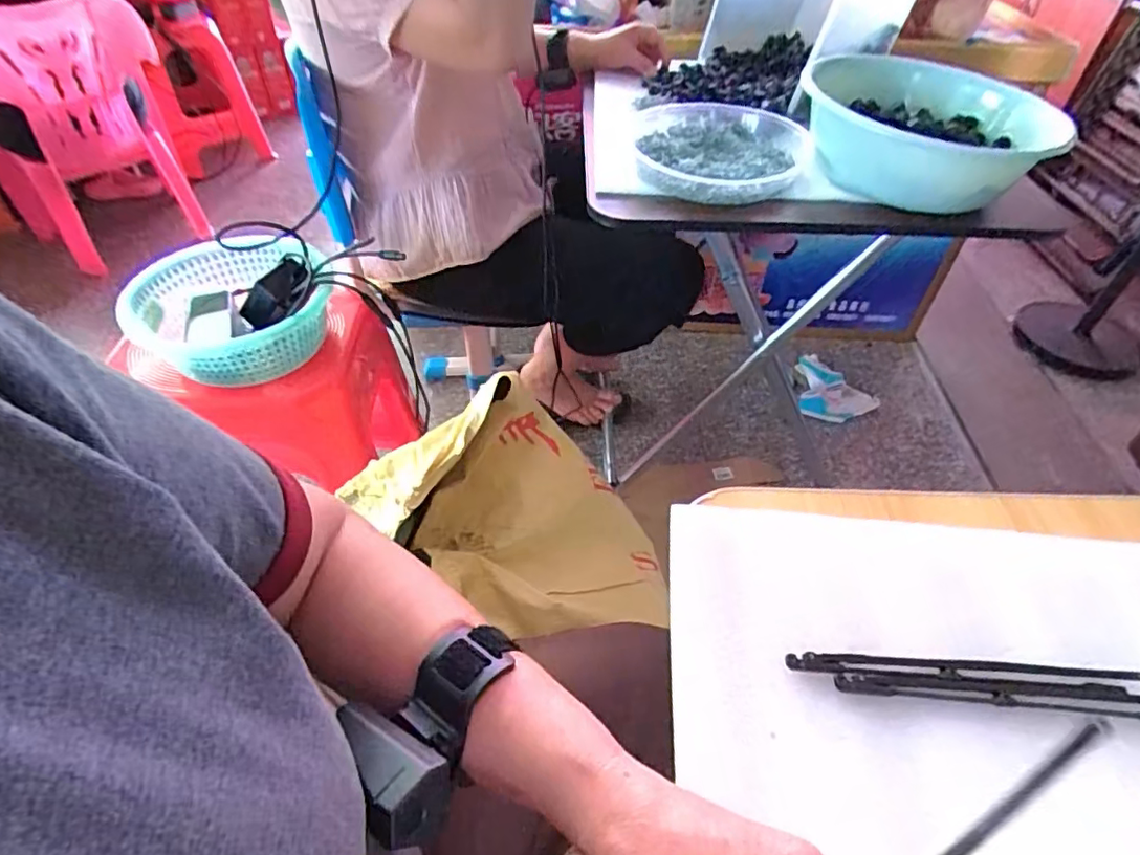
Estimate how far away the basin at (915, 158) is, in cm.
75.1
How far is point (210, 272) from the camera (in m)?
0.758
